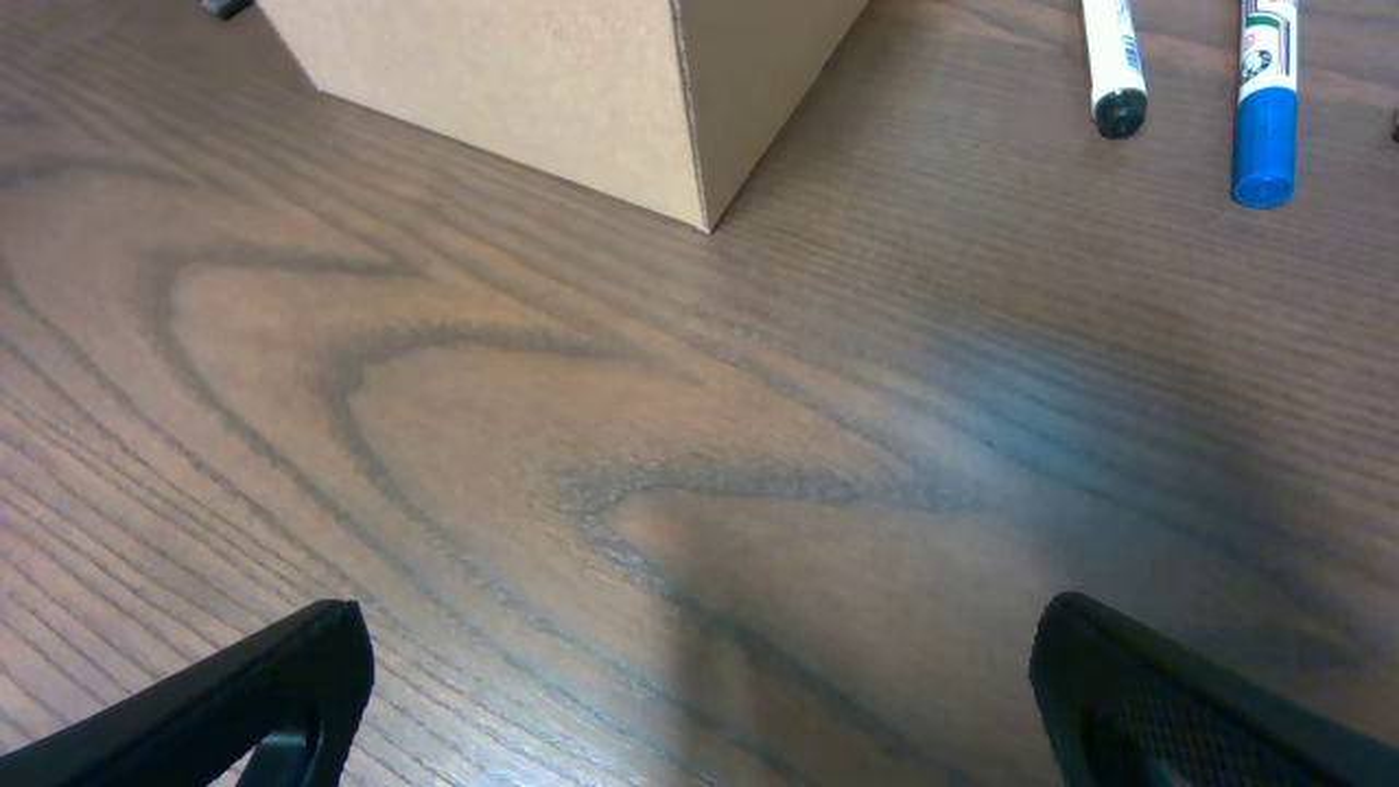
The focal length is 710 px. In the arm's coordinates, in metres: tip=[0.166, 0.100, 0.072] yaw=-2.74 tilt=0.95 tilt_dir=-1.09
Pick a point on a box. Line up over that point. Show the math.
Box: at (635, 95)
Spot straight below the gripper: (736, 713)
Offset right in the picture ≈ -0.020 m
Offset up in the picture ≈ 0.152 m
Picture right, in the arm's axes = (cos(yaw), sin(yaw)) = (cos(-2.74), sin(-2.74)) = (-0.920, -0.391)
Picture up, in the arm's axes = (-sin(yaw), cos(yaw)) = (0.391, -0.920)
Move = offset right × picture right + offset up × picture up = -0.020 × (-0.920, -0.391) + 0.152 × (0.391, -0.920) = (0.078, -0.132) m
Goal = tip + move = (0.166, 0.100) + (0.078, -0.132) = (0.244, -0.032) m
Length of the move = √(0.078² + (-0.132)²) = 0.153 m
Lined up before moving (within 0.02 m)? 0.153 ≥ 0.02, so no
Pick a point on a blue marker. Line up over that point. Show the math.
Blue marker: at (1264, 127)
Spot straight below the gripper: (736, 713)
Offset right in the picture ≈ 0.170 m
Offset up in the picture ≈ 0.162 m
Picture right, in the arm's axes = (cos(yaw), sin(yaw)) = (cos(-2.74), sin(-2.74)) = (-0.920, -0.391)
Picture up, in the arm's axes = (-sin(yaw), cos(yaw)) = (0.391, -0.920)
Move = offset right × picture right + offset up × picture up = 0.170 × (-0.920, -0.391) + 0.162 × (0.391, -0.920) = (-0.093, -0.216) m
Goal = tip + move = (0.166, 0.100) + (-0.093, -0.216) = (0.073, -0.116) m
Length of the move = √((-0.093)² + (-0.216)²) = 0.235 m
Lined up before moving (within 0.02 m)? 0.235 ≥ 0.02, so no
